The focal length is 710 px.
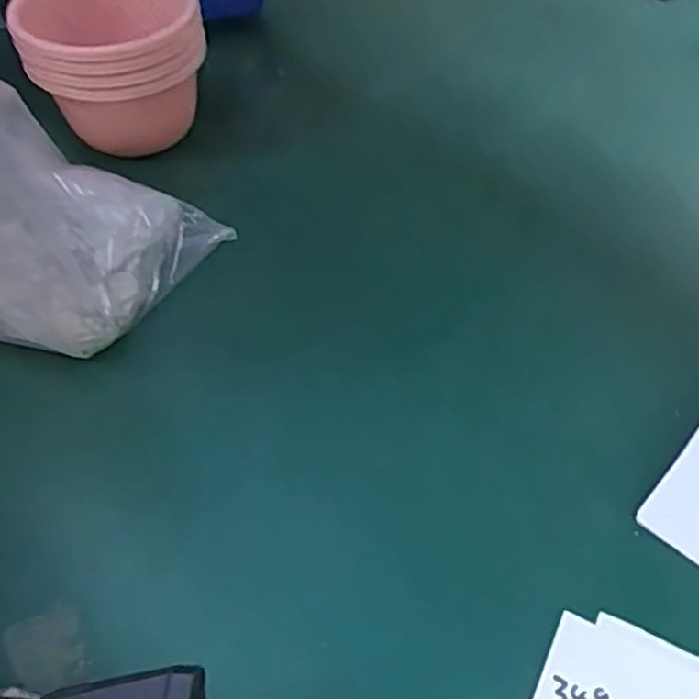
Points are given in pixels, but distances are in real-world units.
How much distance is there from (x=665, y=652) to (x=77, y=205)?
48.5 cm

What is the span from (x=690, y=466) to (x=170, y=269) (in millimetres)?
409

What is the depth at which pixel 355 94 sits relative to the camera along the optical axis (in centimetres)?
70.5

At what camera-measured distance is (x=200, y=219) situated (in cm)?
59.5

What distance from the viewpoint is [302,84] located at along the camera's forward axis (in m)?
0.724

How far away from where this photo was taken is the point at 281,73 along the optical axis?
74.0cm

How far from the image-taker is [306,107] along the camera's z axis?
70.7 cm

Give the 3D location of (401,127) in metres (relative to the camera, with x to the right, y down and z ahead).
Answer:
(0.050, -0.212, 0.686)

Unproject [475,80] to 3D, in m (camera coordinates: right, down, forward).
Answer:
(0.126, -0.267, 0.706)

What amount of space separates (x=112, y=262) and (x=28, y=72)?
0.582 feet

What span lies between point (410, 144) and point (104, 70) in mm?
268

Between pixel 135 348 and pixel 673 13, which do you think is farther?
pixel 673 13

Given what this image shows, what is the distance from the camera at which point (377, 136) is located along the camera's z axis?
0.682m

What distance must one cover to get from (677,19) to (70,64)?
69.2cm

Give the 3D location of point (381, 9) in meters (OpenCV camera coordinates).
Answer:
(0.036, -0.375, 0.795)

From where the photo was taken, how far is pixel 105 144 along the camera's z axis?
0.659 m

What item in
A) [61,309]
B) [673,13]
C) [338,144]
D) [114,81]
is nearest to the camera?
[61,309]

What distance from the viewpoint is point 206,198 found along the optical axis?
2.075 feet

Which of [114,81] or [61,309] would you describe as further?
[114,81]

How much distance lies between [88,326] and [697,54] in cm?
72.5

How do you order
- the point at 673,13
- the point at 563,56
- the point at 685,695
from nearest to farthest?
the point at 685,695
the point at 563,56
the point at 673,13

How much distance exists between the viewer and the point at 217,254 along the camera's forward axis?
1.995ft

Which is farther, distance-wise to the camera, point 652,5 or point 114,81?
point 652,5
